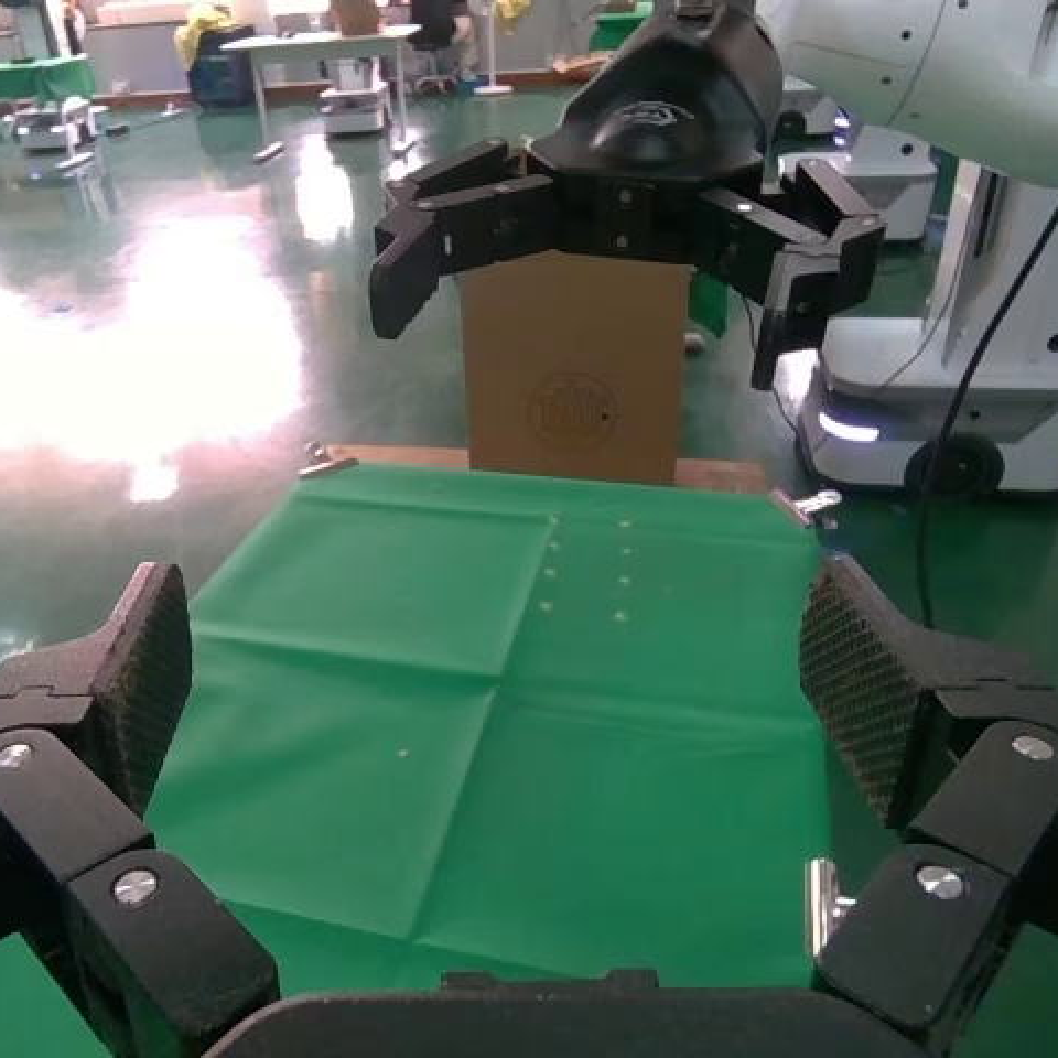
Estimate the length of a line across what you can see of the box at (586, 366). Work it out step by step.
True size: about 35.8 cm
Edges: (464, 357), (682, 373)
Apparent size = sqrt((682 - 464)^2 + (373 - 357)^2) = 219 px
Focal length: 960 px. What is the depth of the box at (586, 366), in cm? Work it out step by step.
Distance = focal length * true size / apparent size = 960 * 35.8 / 219 = 156.9 cm
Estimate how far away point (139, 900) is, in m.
0.085
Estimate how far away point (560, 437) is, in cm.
166.0
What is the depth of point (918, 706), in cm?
11.8
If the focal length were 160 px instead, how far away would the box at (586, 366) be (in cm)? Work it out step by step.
Distance = focal length * true size / apparent size = 160 * 35.8 / 219 = 26.2 cm
